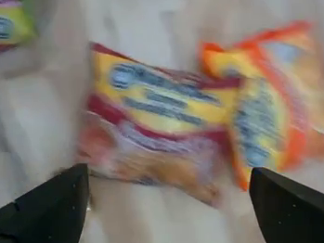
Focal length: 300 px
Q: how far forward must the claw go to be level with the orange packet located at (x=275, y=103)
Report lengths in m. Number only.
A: 0.169
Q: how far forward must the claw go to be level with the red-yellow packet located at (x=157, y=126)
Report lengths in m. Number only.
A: 0.126
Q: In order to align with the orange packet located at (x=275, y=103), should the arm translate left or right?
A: right
